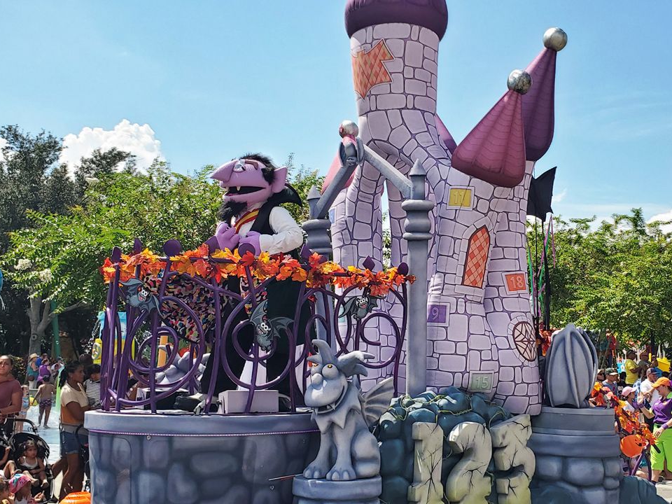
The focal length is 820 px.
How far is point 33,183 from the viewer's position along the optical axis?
3151cm

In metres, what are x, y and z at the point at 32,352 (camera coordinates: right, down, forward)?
(-10.05, 3.33, 27.66)

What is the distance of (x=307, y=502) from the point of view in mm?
4902

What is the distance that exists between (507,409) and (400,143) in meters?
2.38

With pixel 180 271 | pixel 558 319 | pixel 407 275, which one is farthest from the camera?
pixel 558 319

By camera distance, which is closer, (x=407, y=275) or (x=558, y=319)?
(x=407, y=275)

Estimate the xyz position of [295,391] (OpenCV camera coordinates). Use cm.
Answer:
(-26, 91, 539)

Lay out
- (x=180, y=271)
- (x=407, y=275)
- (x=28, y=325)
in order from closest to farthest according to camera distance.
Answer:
(x=180, y=271), (x=407, y=275), (x=28, y=325)

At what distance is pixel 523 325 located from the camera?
264 inches

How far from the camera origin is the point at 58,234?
56.8 ft

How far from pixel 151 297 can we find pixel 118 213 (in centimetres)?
1293

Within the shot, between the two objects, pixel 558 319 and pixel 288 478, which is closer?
pixel 288 478

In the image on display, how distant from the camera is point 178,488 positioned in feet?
15.7

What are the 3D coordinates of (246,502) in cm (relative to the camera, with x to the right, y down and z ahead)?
(-53, 149, 492)

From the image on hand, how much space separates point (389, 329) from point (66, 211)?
25963 mm

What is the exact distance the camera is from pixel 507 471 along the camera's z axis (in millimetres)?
6030

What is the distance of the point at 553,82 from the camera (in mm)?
7010

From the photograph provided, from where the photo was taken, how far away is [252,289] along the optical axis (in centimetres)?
498

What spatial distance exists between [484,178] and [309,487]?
2.90m

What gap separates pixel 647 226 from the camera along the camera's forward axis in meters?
25.0

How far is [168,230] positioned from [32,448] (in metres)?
9.37

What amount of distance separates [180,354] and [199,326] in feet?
14.1

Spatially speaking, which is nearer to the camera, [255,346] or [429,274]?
[255,346]
